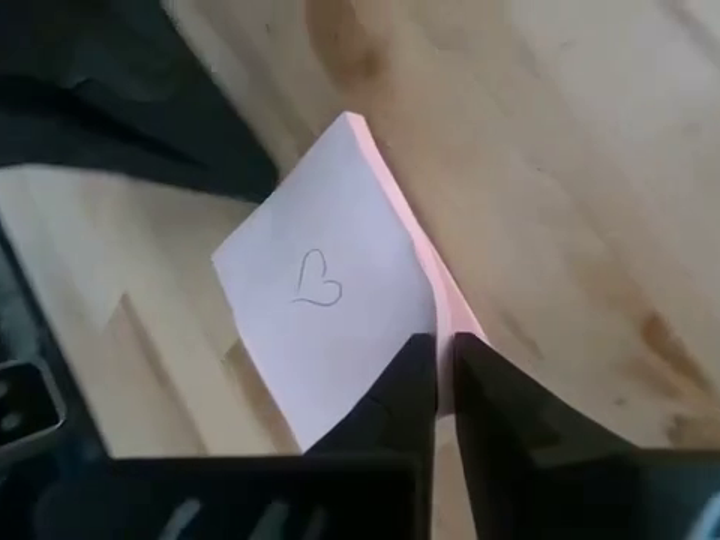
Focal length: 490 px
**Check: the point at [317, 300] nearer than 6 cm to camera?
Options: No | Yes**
No

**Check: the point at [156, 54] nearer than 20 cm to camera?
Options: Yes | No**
Yes

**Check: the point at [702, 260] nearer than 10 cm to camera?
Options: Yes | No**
Yes

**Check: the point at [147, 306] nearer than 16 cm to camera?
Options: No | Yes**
No

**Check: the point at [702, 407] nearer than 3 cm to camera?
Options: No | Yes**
No

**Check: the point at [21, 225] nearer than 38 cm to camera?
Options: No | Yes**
Yes

